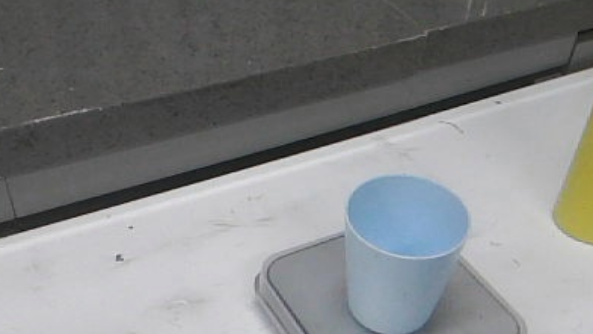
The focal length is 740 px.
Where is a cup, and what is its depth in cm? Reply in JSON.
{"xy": [405, 233], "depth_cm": 48.2}
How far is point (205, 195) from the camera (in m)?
0.623
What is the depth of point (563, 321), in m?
0.540
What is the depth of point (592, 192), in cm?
58.3
